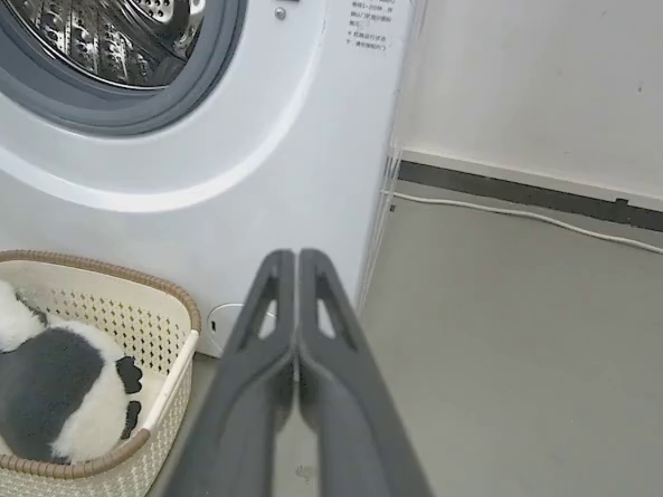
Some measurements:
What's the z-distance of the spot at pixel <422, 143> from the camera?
1.028 m
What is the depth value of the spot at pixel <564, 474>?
0.664 m
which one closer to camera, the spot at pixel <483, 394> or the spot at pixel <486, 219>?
The spot at pixel <483, 394>
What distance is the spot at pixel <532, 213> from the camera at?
1.040 m
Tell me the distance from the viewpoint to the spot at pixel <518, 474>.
0.657 m
